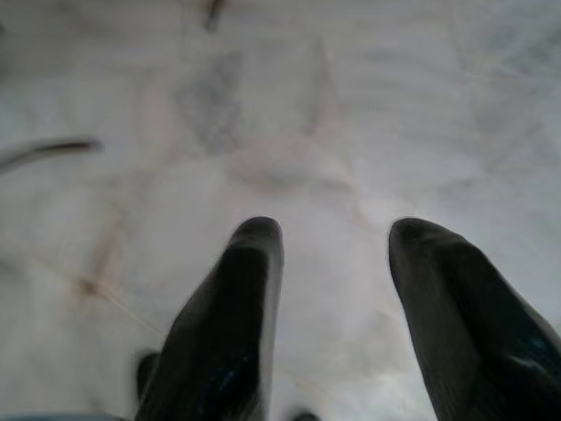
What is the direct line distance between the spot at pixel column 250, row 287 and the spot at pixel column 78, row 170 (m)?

0.880 m.

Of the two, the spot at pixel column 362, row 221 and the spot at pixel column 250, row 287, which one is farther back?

The spot at pixel column 362, row 221.

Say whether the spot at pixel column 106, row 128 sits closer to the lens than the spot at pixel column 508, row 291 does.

No.

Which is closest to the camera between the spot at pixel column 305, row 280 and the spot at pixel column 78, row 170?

The spot at pixel column 305, row 280.

